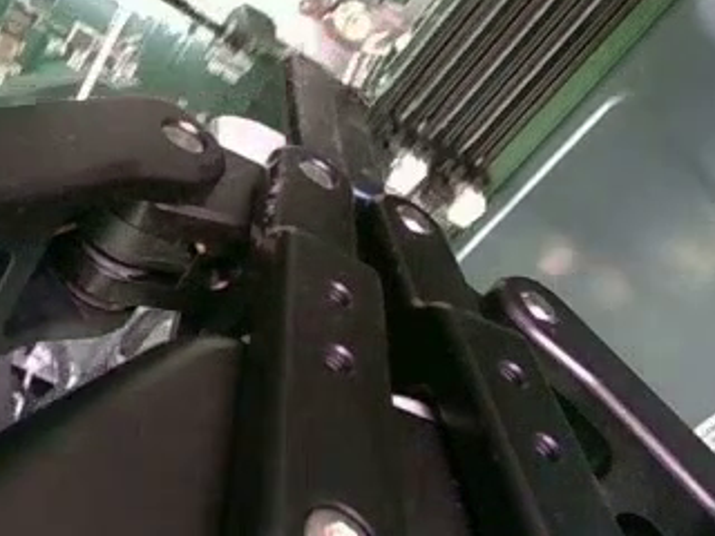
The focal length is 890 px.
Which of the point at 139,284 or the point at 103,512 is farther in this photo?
the point at 139,284

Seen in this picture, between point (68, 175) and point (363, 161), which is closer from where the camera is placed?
point (68, 175)

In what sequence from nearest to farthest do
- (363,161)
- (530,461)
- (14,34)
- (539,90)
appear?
(530,461), (363,161), (14,34), (539,90)

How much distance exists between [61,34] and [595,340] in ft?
0.539

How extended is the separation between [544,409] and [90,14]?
173 mm

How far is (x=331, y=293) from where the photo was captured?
0.095 metres

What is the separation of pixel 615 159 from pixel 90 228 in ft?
0.535

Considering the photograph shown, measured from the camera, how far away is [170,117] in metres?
0.113

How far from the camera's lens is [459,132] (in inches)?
9.82

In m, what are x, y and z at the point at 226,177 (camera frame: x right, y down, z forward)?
(-0.018, -0.012, 0.120)

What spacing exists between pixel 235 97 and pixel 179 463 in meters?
0.180

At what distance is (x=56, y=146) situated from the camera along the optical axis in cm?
9.4

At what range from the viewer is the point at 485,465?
0.286 feet

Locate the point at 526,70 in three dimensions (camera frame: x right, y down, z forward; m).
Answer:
(0.045, -0.053, 0.240)

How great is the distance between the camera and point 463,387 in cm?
9.5

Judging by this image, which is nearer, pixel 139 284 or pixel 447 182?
pixel 139 284

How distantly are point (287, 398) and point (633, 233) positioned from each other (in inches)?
6.23

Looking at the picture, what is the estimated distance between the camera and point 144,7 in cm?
22.1

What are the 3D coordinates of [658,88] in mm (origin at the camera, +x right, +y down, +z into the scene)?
(75, -46, 230)

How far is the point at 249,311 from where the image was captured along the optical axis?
3.74 inches

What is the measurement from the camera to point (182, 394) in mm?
80

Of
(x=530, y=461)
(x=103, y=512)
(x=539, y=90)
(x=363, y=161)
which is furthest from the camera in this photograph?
(x=539, y=90)

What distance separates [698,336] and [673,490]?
89 mm
